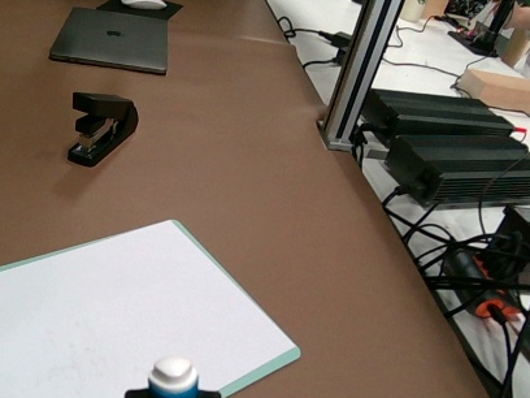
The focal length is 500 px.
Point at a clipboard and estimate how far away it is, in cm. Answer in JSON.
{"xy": [39, 342], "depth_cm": 41.8}
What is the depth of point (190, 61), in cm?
100.4
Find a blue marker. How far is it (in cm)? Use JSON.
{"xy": [172, 383], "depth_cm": 14.3}
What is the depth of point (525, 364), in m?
0.514
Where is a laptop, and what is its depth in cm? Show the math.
Location: (96, 37)
Endpoints: (60, 32), (167, 46)
Span in the image = √((167 − 60)² + (46 − 32)²) = 108 px
Physical span ≈ 20.9 cm
Distance from the camera = focal length × physical span ÷ span in the image = 500 × 20.9 ÷ 108 = 96.8 cm
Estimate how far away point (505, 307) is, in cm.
54.8
